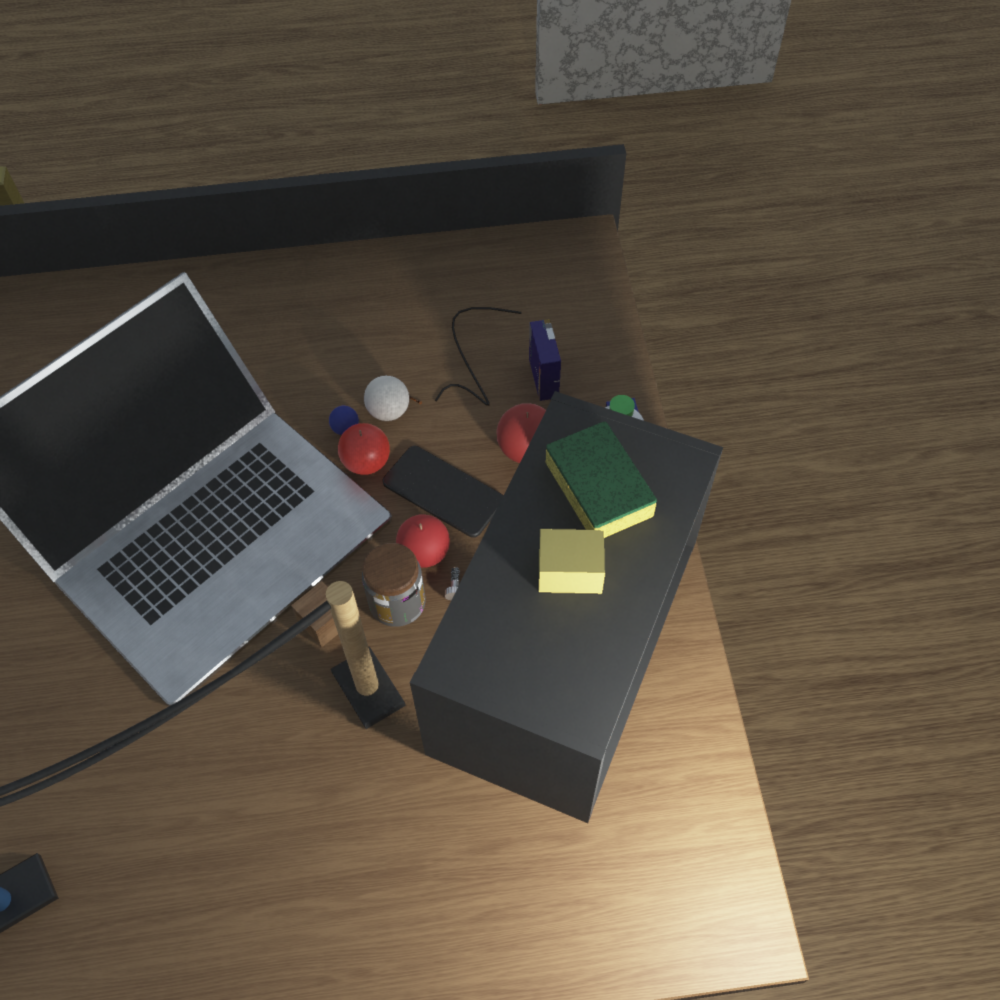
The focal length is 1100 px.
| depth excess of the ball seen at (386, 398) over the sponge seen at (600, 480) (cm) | 30 |
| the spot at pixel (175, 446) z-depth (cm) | 142 |
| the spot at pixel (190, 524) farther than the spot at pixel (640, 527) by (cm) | 25 |
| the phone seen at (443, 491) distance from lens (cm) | 143 |
